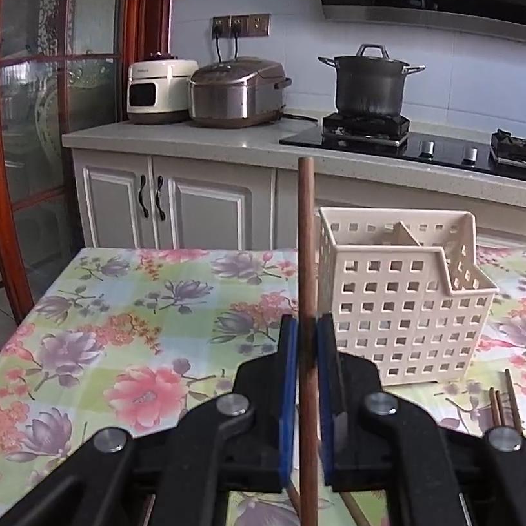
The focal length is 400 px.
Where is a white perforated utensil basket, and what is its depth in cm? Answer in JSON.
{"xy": [404, 303], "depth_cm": 30.6}
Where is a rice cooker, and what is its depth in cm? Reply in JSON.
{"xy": [235, 91], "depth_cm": 112.0}
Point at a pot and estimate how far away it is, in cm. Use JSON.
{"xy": [370, 82], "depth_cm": 97.9}
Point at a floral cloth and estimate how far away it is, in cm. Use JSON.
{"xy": [128, 341], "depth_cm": 38.5}
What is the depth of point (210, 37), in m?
1.461
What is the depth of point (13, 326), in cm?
143.2
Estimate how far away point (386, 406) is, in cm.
7.6
